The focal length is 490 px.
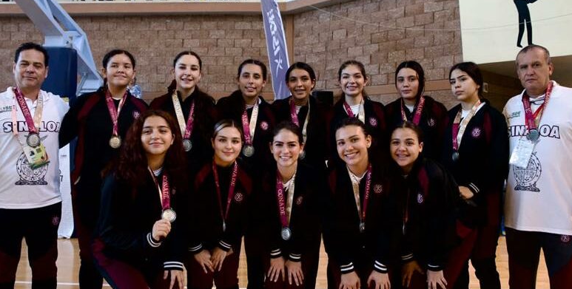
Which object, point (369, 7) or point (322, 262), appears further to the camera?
point (369, 7)

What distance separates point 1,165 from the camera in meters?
2.78

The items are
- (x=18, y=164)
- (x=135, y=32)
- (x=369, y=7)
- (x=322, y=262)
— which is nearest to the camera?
(x=18, y=164)

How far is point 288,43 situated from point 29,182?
947 cm

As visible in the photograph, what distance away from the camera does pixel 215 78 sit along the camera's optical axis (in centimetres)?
1210

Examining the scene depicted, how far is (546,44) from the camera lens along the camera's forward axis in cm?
798

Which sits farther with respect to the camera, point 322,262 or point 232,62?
point 232,62

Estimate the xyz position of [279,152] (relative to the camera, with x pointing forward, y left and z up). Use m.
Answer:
(2.95, 0.04, -0.05)

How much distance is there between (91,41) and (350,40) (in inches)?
255

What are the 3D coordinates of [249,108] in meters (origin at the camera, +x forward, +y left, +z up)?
(3.54, 0.27, 0.26)

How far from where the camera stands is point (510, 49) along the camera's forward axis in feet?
27.4

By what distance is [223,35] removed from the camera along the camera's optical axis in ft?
39.4

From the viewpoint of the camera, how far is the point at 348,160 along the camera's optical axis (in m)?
2.89

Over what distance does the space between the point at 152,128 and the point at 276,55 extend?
4923 mm

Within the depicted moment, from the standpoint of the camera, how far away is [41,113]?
9.53 ft

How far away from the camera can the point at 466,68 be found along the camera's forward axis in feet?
10.1

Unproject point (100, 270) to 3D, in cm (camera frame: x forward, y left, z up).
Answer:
(272, 103, -70)

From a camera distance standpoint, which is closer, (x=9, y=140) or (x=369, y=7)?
(x=9, y=140)

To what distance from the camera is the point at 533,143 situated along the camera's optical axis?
112 inches

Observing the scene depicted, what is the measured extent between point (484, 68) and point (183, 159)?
7.79 metres

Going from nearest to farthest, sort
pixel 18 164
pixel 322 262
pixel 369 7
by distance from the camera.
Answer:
pixel 18 164
pixel 322 262
pixel 369 7

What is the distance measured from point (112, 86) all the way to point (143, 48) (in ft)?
31.6

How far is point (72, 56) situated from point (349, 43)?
20.4 ft
